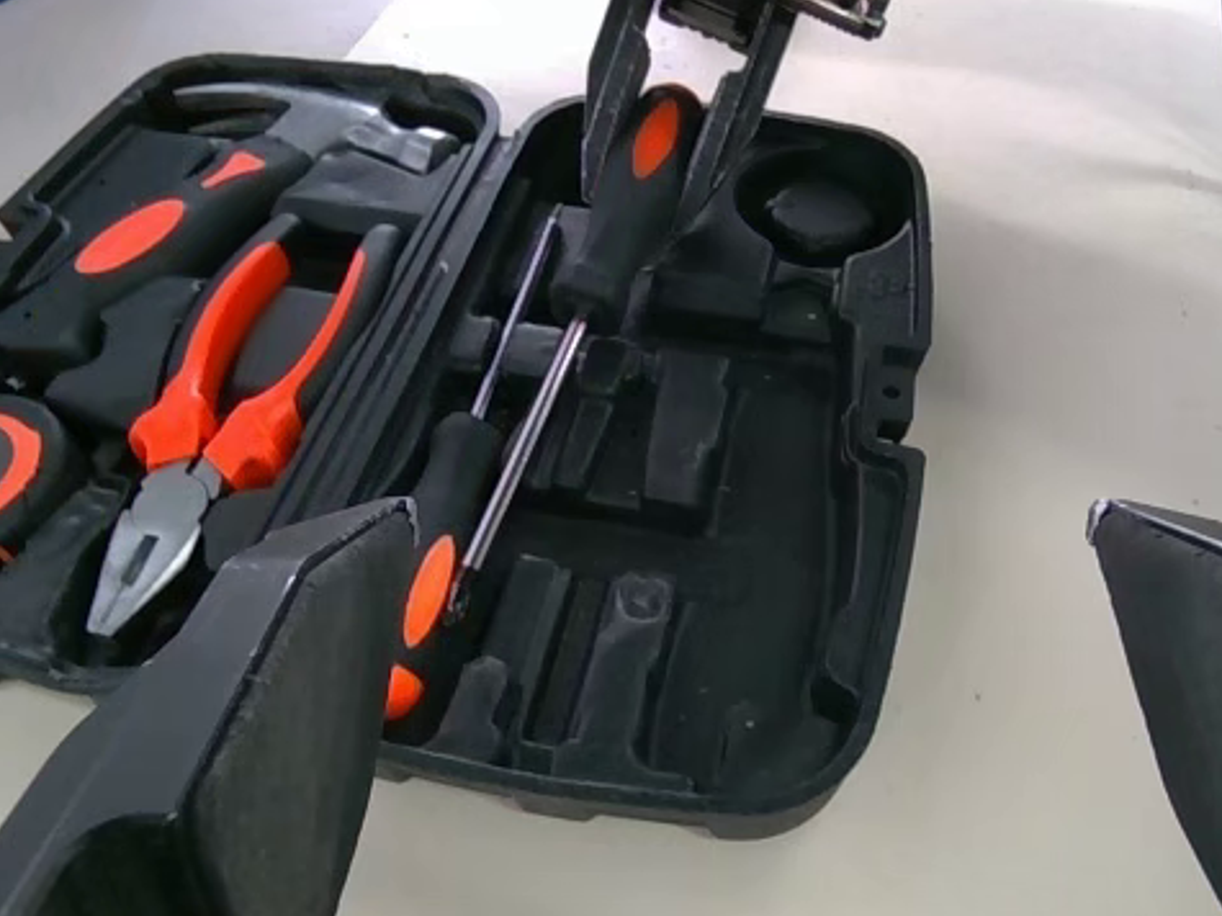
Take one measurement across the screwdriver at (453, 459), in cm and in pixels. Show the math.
Physical size ≈ 1.7 cm
Endpoints: (431, 452), (492, 472)
Apparent size = √((492 - 431)² + (472 - 452)²) = 64 px
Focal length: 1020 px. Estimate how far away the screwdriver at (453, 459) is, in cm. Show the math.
Distance from the camera = focal length · physical size / apparent size = 1020 · 1.7 / 64 = 27.1 cm
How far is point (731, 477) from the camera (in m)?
0.28
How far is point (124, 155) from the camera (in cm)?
34.6
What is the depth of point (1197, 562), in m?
0.08
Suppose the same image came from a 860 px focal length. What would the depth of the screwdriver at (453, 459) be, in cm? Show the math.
Distance from the camera = focal length · physical size / apparent size = 860 · 1.7 / 64 = 22.8 cm
